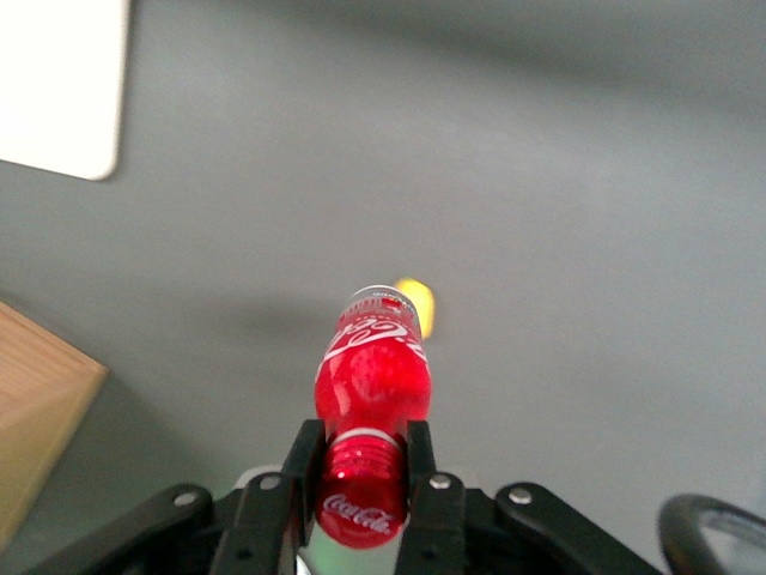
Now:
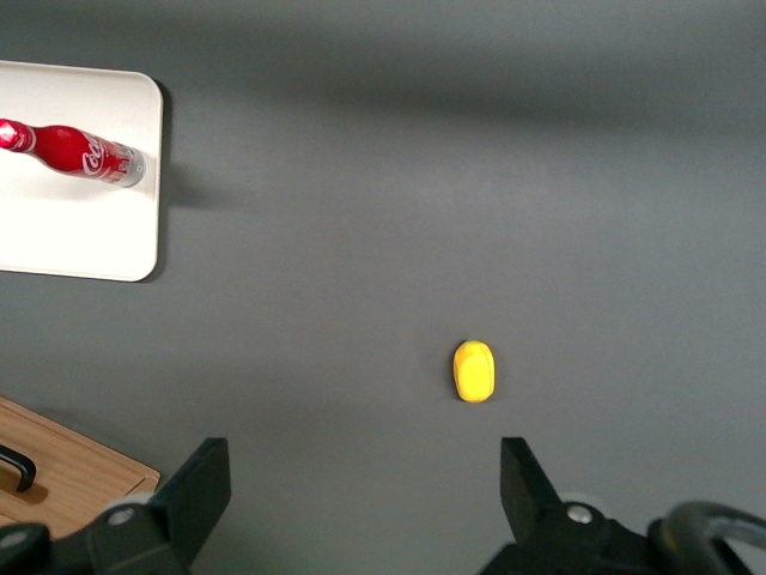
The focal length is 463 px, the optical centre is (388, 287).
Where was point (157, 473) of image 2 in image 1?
[104, 368]
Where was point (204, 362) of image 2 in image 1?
[152, 267]
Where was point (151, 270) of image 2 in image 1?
[106, 170]
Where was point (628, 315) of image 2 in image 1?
[572, 277]
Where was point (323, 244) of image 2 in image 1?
[278, 165]
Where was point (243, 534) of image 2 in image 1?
[177, 434]
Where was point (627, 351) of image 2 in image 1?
[566, 312]
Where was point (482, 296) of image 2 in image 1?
[430, 238]
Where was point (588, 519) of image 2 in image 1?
on the gripper
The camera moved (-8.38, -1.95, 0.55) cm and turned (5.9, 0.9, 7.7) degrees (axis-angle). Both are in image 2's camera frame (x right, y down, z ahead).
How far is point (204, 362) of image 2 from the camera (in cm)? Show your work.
Match in image 1: (152, 267)
Lens distortion: small
Corrected for the turn = (152, 267) rotated by (-5.9, -0.9, -7.7) degrees = (144, 347)
Shift in x = 144 - 204 = -60 px
Pixels from centre = 144 - 388 = -244 px
Depth = (focal length * move right - pixels from centre * move ahead) / shift = (463 * (-8.38) - (-244) * 0.55) / (-60) = (-3879.94 - (-134.2)) / (-60) = -3745.74 / (-60) = 62.4 cm
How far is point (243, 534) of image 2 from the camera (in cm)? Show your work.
Match in image 1: (177, 434)
Lens distortion: small
Corrected for the turn = (177, 434) rotated by (-5.9, -0.9, -7.7) degrees = (185, 519)
Shift in x = 185 - 243 = -58 px
Pixels from centre = 185 - 388 = -203 px
Depth = (focal length * move right - pixels from centre * move ahead) / shift = (463 * (-8.38) - (-203) * 0.55) / (-58) = (-3879.94 - (-111.65)) / (-58) = -3768.29 / (-58) = 65.0 cm
